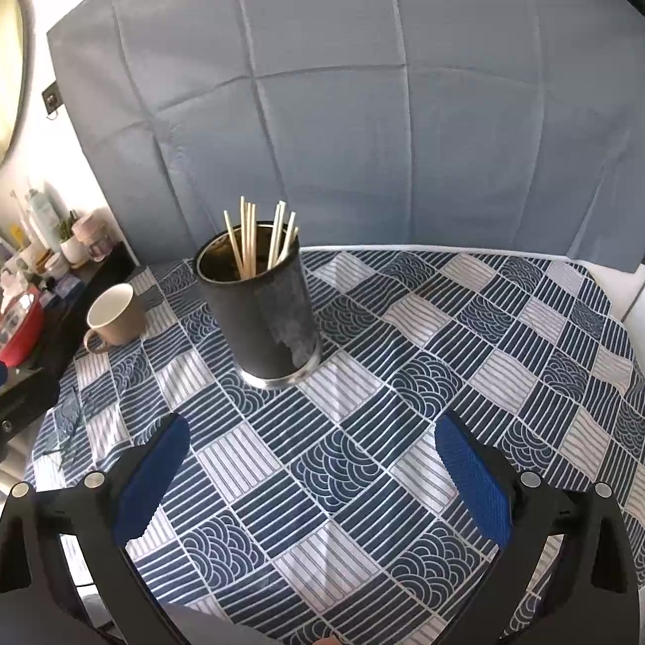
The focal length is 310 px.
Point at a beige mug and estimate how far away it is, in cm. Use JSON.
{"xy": [117, 319], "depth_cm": 40.9}
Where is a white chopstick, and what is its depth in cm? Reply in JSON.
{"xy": [230, 229], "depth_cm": 31.4}
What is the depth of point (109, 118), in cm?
35.7
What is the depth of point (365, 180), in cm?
42.4
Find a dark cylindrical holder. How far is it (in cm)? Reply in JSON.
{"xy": [263, 314], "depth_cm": 28.5}
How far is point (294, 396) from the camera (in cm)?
35.8
